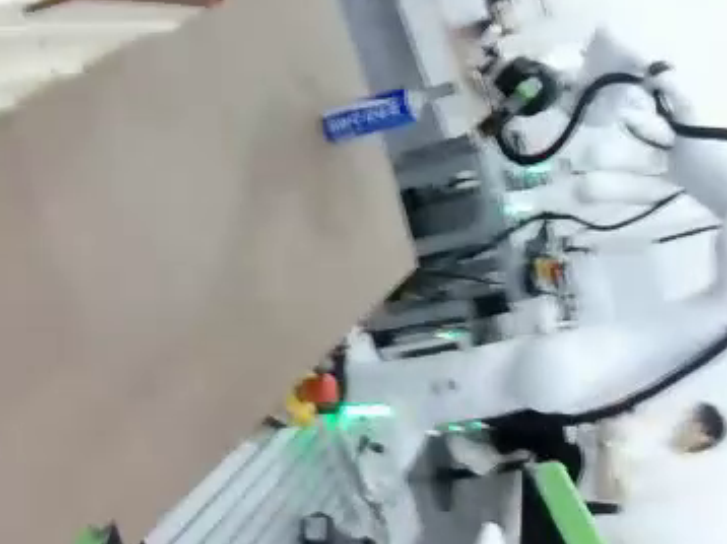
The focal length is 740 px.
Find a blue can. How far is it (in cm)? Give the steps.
Location: (388, 110)
Edge pixels: (324, 128), (412, 103)
Apparent span = √((412 − 324)² + (128 − 103)²) = 91 px
Physical span ≈ 12.9 cm
Distance from the camera = focal length × physical span / apparent span = 740 × 12.9 / 91 = 104.9 cm
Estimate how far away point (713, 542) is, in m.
3.00
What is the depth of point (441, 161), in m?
3.10
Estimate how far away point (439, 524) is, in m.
3.41
